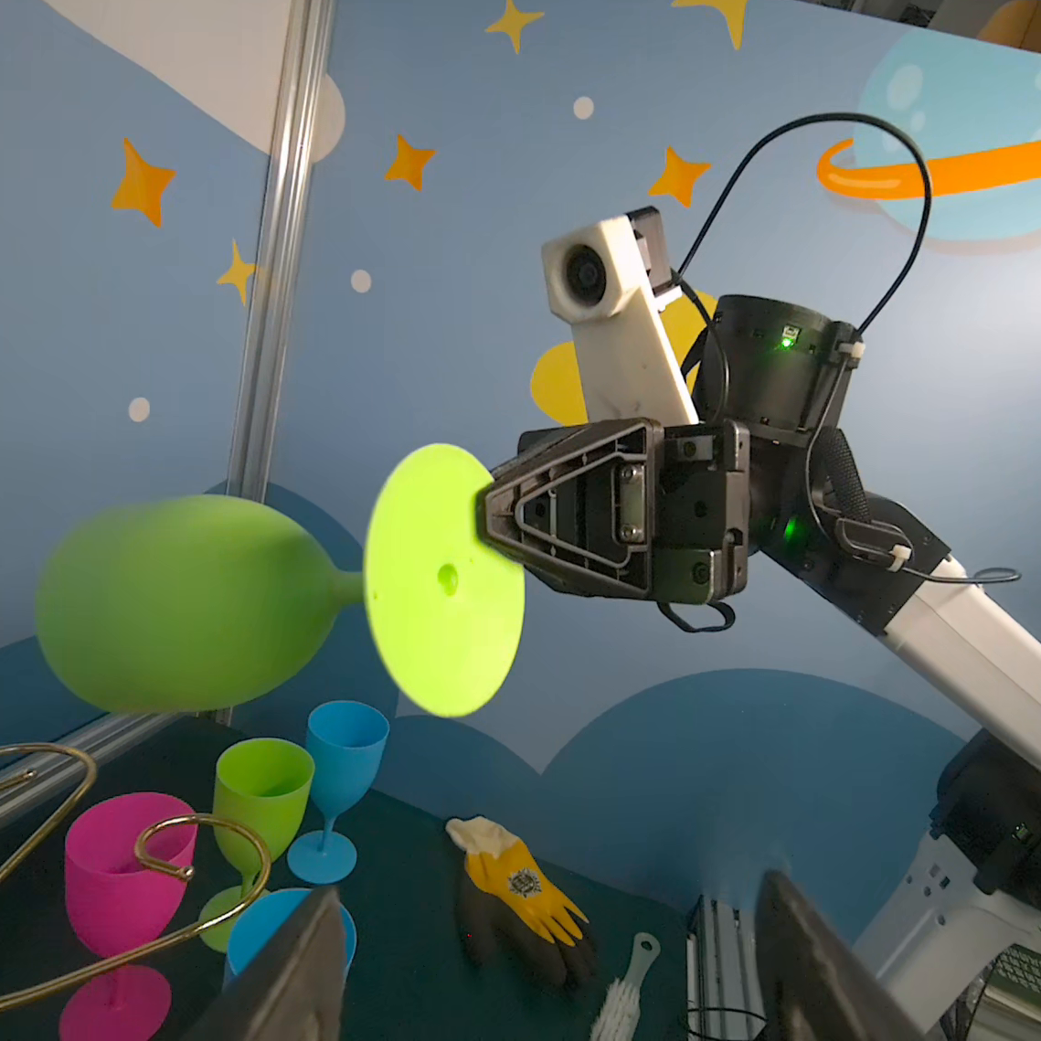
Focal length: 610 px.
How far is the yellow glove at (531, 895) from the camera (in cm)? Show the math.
Actual size ≈ 19.4 cm
Edge pixels: (454, 819), (576, 940)
Size in the image = √((576 − 454)² + (940 − 819)²) = 172 px
Distance = focal length × actual size ÷ size in the image = 610 × 19.4 ÷ 172 = 68.8 cm
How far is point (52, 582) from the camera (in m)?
0.244
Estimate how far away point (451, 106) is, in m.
0.667
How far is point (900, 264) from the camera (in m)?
0.623
